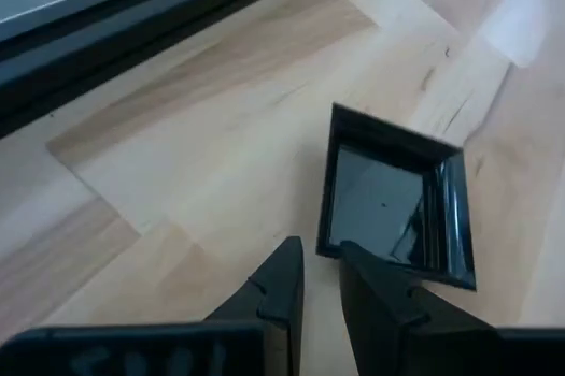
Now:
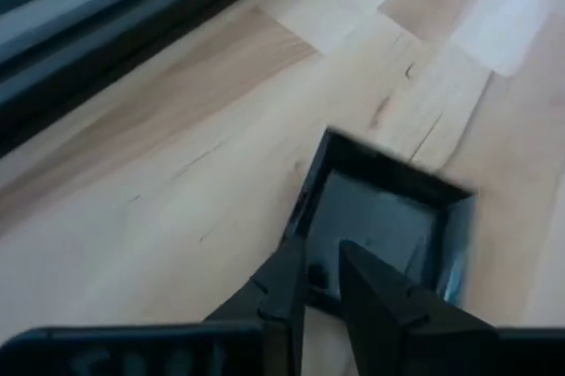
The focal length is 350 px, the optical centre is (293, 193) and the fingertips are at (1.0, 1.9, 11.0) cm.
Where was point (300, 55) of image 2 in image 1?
[362, 25]
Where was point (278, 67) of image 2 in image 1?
[346, 31]
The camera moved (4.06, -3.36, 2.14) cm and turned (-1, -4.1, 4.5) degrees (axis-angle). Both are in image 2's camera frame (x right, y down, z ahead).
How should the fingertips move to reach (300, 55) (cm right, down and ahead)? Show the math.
In image 1: (362, 25)
Lens distortion: small
Without the rotation = (362, 25) rotated by (1, 4.1, -4.5) degrees = (375, 9)
Shift in x = 375 - 300 = 75 px
Pixels from centre = 375 - 293 = 82 px
Depth = (focal length * move right - pixels from centre * move ahead) / shift = (350 * 4.06 - 82 * 2.14) / 75 = (1421 - 175.48) / 75 = 1245.52 / 75 = 16.6 cm
Right of the camera = (x - centre x) * depth / focal length = (300 - 293) * 16.6 / 350 = 0.3 cm
Down from the camera = (y - centre y) * depth / focal length = (55 - 193) * 16.6 / 350 = -6.5 cm
From the fingertips = (right, down, depth) - fingertips = (0.3, -6.5, 16.6) - (1.0, 1.9, 11.0) = (-0.7, -8.4, 5.6) cm
Between the fingers? no
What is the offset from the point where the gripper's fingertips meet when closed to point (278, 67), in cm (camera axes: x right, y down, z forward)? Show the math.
In image 1: (346, 31)
Lens distortion: small
Without the rotation = (346, 31) rotated by (1, 4.1, -4.5) degrees = (359, 17)
Shift in x = 359 - 278 = 81 px
Pixels from centre = 359 - 293 = 66 px
Depth = (focal length * move right - pixels from centre * move ahead) / shift = (350 * 4.06 - 66 * 2.14) / 81 = (1421 - 141.24) / 81 = 1279.76 / 81 = 15.8 cm
Right of the camera = (x - centre x) * depth / focal length = (278 - 293) * 15.8 / 350 = -0.7 cm
Down from the camera = (y - centre y) * depth / focal length = (67 - 193) * 15.8 / 350 = -5.7 cm
From the fingertips = (right, down, depth) - fingertips = (-0.7, -5.7, 15.8) - (1.0, 1.9, 11.0) = (-1.7, -7.6, 4.8) cm
Between the fingers? no
